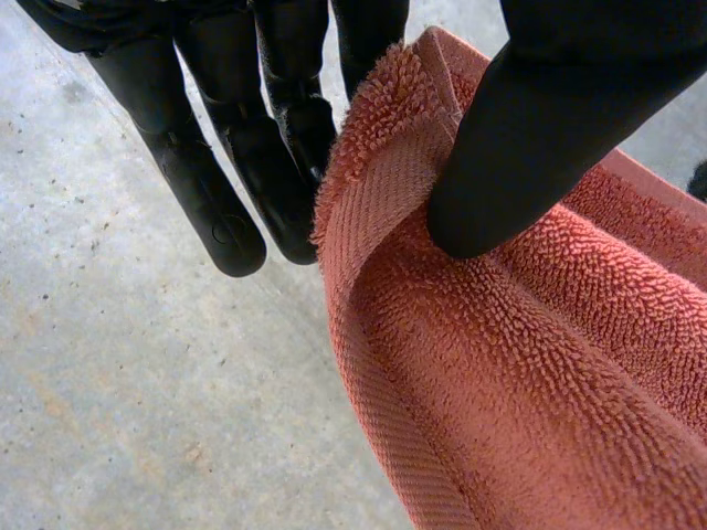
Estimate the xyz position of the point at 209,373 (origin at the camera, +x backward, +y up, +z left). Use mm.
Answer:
(-650, -158, 218)

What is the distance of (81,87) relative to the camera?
2.266ft

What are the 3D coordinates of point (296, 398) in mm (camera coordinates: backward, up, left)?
(-669, -200, 89)

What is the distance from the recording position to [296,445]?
65.2cm

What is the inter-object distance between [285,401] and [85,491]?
0.289 meters

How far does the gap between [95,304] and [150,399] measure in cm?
16.2

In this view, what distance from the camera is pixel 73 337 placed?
0.620m

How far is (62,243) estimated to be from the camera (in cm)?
64.1

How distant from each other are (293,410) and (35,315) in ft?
1.298

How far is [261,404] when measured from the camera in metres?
0.655

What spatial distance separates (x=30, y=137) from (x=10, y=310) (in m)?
0.267

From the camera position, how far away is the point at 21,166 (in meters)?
0.650

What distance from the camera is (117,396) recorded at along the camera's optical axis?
61.6 centimetres

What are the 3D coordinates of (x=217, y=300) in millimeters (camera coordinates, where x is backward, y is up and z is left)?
(-675, -50, 214)

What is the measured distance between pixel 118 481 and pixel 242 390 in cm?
20.1

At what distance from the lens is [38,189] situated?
25.53 inches

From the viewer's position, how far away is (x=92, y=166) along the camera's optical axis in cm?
67.2

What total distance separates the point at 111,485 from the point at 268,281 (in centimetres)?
35.8
